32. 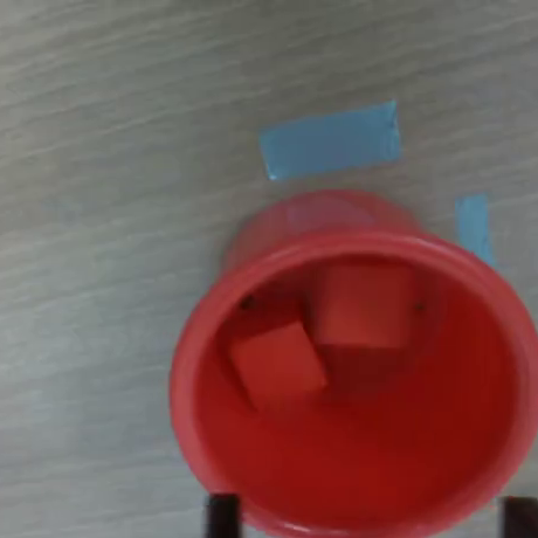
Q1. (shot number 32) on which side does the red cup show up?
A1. right

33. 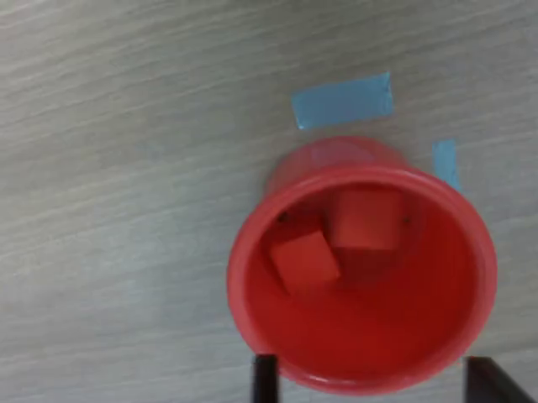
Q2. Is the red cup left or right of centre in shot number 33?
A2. right

